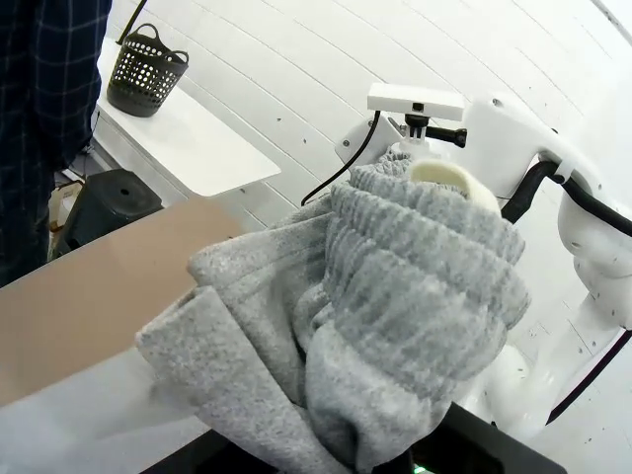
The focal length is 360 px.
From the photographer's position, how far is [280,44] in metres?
1.51

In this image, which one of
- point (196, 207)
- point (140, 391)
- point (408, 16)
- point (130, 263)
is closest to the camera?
point (140, 391)

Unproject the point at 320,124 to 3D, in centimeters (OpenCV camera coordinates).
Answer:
(3.0, -54.0, 159.5)

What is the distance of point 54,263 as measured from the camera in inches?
17.32

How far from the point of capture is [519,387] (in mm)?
581

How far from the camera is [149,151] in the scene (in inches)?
33.17

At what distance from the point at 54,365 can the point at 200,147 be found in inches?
32.64

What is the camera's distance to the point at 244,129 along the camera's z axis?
1656 mm

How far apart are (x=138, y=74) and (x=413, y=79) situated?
1.16m

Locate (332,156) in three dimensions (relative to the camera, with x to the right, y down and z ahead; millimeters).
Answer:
(85, -396, 1631)

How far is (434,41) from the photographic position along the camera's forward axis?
1.39m

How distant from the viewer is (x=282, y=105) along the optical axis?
159.2cm

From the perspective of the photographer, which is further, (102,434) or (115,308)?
(115,308)

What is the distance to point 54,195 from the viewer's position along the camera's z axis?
51.34 inches

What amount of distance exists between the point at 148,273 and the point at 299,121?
4.031ft

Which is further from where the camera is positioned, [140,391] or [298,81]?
[298,81]

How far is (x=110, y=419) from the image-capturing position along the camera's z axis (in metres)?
0.34

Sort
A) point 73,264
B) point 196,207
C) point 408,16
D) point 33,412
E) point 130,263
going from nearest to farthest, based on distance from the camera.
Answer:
point 33,412 < point 73,264 < point 130,263 < point 196,207 < point 408,16

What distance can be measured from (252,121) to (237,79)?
0.23 meters

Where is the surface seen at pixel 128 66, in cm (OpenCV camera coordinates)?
(-53.2, -50.2, 84.4)

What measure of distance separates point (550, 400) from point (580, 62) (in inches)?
62.06

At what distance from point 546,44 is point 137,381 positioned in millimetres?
1910
